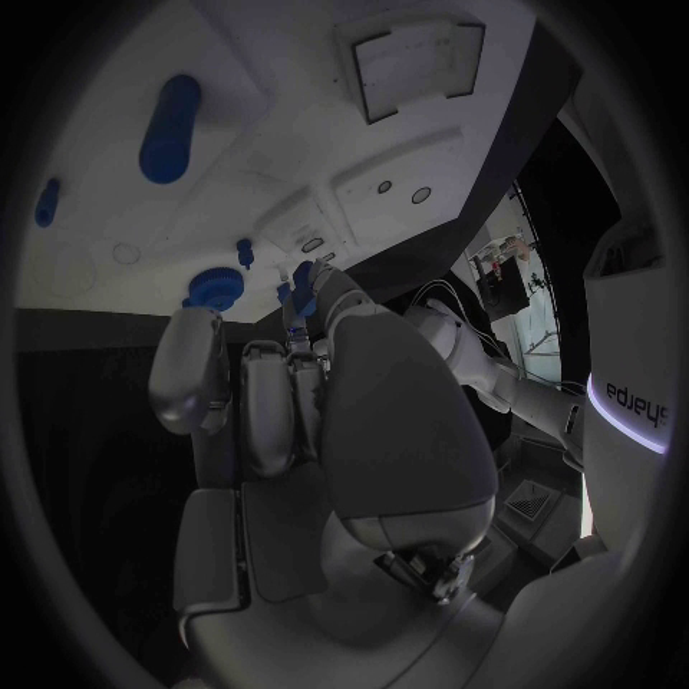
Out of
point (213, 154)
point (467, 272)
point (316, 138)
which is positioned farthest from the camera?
point (467, 272)

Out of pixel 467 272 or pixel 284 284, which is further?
pixel 467 272

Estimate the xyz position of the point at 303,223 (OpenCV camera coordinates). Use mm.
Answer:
(-31, -84, 152)

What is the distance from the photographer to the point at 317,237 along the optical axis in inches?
7.05

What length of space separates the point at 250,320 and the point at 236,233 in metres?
0.21

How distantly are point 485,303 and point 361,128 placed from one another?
1.69m

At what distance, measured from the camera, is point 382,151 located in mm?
113

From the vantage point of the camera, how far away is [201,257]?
0.457 ft

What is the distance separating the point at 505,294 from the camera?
115.9cm

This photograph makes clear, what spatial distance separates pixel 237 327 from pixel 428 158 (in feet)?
1.17

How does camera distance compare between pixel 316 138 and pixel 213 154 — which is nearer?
pixel 213 154

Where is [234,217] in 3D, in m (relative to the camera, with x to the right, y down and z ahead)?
(-0.080, -0.077, 0.122)

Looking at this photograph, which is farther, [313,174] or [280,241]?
[280,241]

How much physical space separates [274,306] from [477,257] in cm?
161.6

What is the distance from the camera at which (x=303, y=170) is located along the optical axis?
0.11 m

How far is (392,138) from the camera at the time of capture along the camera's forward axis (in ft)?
0.34

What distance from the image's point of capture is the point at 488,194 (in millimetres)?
198

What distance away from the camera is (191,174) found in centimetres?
6.7

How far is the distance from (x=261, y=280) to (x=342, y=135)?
6.64 inches

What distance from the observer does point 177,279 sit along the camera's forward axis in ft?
0.47

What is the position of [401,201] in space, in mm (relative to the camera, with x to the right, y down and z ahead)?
(61, -114, 167)

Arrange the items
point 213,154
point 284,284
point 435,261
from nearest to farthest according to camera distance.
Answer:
point 213,154 < point 284,284 < point 435,261

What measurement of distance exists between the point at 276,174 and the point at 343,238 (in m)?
0.11
